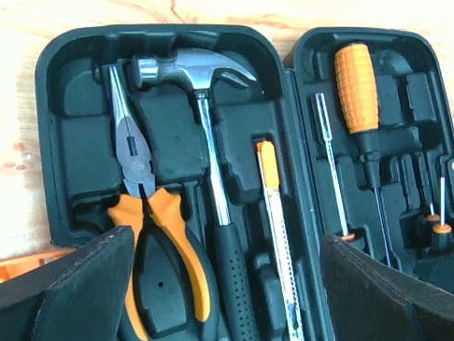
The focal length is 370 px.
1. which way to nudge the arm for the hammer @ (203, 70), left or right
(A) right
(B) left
B
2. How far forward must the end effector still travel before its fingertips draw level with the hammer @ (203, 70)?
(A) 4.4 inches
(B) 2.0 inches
A
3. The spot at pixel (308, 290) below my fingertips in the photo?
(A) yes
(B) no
A
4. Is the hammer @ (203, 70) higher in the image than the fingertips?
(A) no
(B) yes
B
